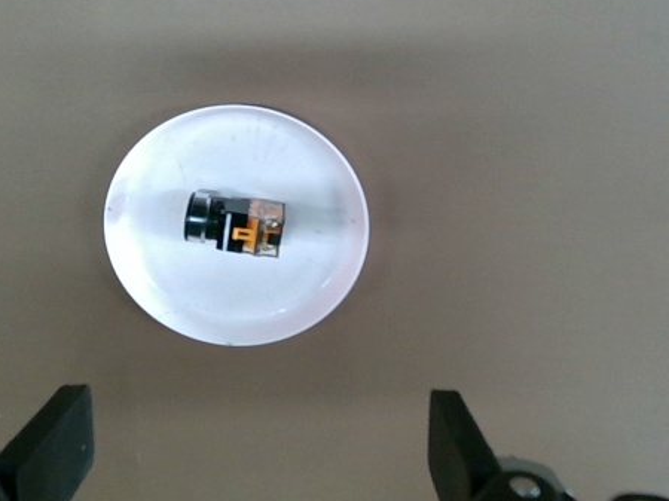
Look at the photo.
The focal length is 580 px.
- Without touching the camera, which way should the orange switch at x=234, y=223 be moved sideways so that it's centred horizontally in the frame?
= right
- Horizontally, is the pale pink plate at x=228, y=296 to the left or right of the gripper in the frame?
= left
